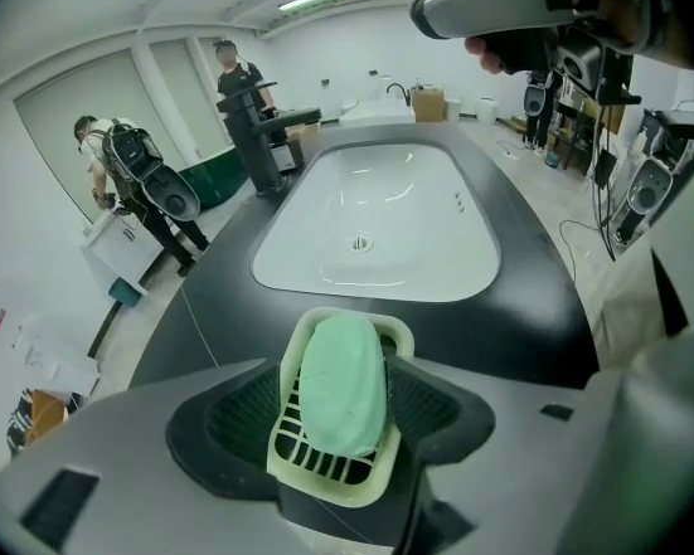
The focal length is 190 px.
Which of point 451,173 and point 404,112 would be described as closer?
point 451,173

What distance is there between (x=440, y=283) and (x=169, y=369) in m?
0.294

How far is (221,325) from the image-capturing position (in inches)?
6.82

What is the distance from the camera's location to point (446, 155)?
1.122 feet

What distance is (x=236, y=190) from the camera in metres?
2.209

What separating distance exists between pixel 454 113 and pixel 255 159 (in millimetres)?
4886

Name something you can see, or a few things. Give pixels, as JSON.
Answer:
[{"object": "cream slotted soap dish", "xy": [323, 476]}, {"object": "white basin", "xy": [373, 220]}, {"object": "black counter", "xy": [538, 287]}]

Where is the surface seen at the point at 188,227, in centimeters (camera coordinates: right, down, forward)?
(-135.1, -42.2, 128.1)

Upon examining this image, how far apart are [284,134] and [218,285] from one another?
332mm

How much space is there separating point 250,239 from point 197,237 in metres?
1.674

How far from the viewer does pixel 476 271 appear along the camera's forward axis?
0.171 m

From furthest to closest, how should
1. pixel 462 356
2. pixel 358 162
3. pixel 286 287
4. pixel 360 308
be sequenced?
pixel 358 162 → pixel 286 287 → pixel 360 308 → pixel 462 356

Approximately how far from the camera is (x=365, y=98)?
3.304 m

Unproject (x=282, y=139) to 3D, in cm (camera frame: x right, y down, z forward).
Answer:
(-13.0, -28.7, 32.3)

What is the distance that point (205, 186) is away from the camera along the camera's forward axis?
71.70 inches

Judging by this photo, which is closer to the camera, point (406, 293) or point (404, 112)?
point (406, 293)

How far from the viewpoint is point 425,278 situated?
0.180 metres

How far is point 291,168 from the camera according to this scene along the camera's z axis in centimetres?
36.7
